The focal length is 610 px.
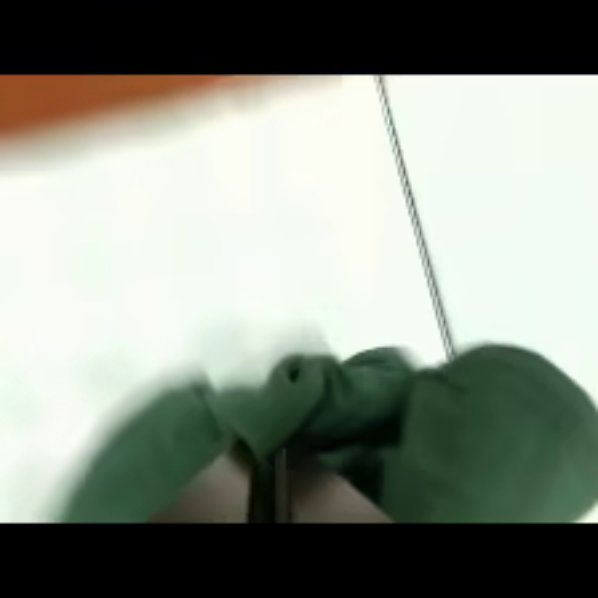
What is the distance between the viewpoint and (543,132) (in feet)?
1.606

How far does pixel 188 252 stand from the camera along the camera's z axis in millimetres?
448

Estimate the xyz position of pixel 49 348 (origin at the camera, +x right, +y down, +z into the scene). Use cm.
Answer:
(-15.1, 1.2, 44.0)

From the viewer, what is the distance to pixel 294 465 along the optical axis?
0.164m

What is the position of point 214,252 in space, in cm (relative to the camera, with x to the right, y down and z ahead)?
(-3.3, -5.9, 44.9)

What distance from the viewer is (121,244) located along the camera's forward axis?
446 mm

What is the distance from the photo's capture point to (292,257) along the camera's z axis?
452mm

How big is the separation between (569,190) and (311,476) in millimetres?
425

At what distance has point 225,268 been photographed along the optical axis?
448 millimetres

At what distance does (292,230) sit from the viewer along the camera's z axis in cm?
45.6

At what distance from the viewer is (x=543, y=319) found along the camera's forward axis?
1.517 ft

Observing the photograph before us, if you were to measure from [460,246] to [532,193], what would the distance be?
0.241 feet

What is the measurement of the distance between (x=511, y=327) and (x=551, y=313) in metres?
0.033

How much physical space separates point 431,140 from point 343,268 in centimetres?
13.4

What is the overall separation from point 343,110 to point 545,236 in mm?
185

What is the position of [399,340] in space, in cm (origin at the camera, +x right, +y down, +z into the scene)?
(10.1, 0.6, 44.5)

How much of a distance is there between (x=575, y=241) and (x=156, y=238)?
12.62 inches

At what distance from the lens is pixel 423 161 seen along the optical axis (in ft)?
1.585
